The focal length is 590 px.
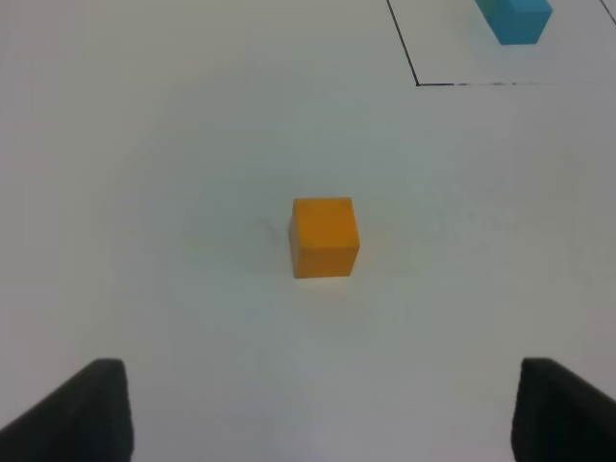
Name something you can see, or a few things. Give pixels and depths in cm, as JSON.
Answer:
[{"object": "mid-frame orange block", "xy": [325, 236], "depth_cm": 36.2}]

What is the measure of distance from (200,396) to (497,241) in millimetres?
236

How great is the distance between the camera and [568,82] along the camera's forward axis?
563mm

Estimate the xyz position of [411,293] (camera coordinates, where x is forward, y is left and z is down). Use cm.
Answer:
(39.0, -6.9, 4.2)

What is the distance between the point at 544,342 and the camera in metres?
0.377

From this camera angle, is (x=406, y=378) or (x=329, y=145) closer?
(x=406, y=378)

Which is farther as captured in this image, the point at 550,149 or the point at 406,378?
the point at 550,149

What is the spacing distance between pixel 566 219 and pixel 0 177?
41.3 centimetres

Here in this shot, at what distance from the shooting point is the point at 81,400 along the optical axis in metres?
0.099

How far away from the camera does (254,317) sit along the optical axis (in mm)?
366

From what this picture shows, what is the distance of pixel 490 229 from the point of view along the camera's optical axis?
43.4 centimetres

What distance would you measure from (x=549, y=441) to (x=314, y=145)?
382mm

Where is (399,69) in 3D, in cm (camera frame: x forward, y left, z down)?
(54.9, -8.5, -15.0)

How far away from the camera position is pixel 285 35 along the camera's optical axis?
562 mm

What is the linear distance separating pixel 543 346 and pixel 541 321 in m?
0.018

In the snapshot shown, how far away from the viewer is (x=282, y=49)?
1.801ft

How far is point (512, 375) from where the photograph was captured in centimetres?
36.0

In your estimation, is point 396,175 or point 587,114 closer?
point 396,175
